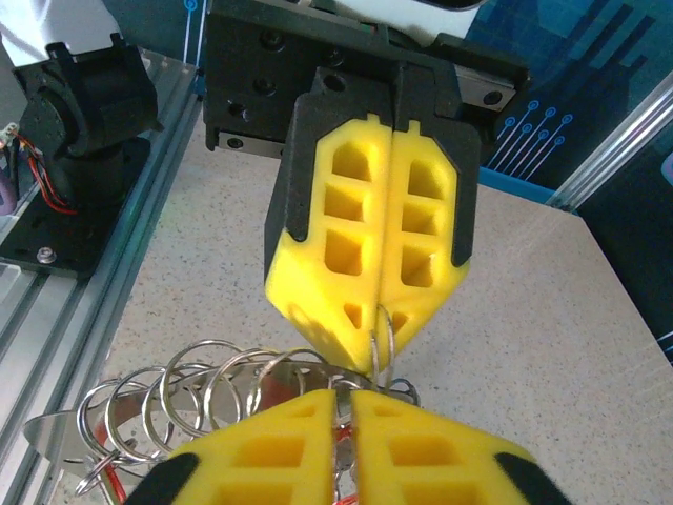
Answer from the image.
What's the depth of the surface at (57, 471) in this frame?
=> 10.2 inches
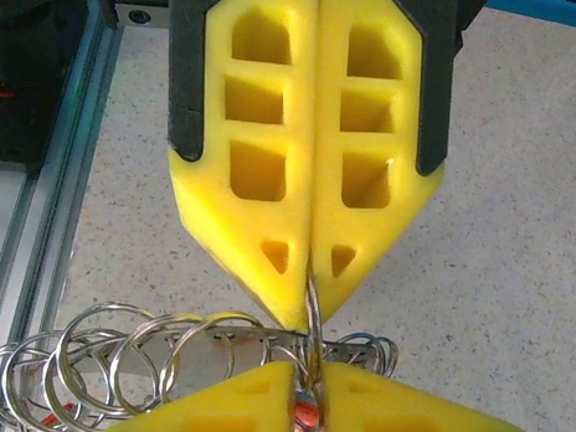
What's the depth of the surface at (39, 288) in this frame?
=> 12.8 inches
